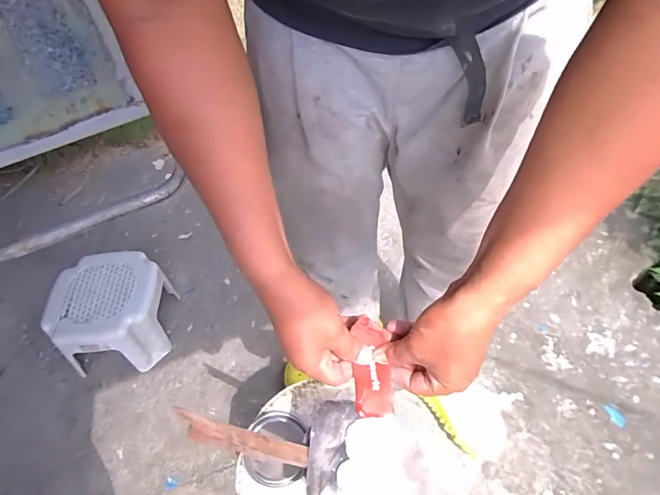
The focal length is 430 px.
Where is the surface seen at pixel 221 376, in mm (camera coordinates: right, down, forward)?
(-273, 323, 1060)

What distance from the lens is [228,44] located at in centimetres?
34.8

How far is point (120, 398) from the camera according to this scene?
3.361ft

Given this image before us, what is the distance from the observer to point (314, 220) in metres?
0.65

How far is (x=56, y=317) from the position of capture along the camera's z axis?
39.13 inches

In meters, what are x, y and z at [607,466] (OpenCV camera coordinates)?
(0.567, 0.449, 0.924)

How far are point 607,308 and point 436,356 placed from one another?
1.01 meters

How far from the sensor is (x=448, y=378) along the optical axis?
15.17 inches

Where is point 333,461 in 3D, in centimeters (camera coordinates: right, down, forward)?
(0.3, 23.5, 47.4)

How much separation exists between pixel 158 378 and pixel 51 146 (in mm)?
640

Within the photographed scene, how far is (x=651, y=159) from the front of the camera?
0.985 ft

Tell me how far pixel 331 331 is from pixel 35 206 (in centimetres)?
156.0

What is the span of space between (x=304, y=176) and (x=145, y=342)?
2.314 feet

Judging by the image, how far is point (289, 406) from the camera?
64.4cm

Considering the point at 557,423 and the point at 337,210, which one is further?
the point at 557,423

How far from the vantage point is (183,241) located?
1.38 meters

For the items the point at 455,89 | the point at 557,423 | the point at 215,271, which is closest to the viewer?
the point at 455,89

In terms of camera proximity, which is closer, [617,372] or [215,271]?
[617,372]

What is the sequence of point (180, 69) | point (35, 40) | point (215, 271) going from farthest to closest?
point (215, 271) > point (35, 40) > point (180, 69)

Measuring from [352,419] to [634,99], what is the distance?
404 millimetres

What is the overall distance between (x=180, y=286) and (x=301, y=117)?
888 millimetres

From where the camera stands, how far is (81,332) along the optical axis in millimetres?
969

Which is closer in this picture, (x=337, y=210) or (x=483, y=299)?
(x=483, y=299)
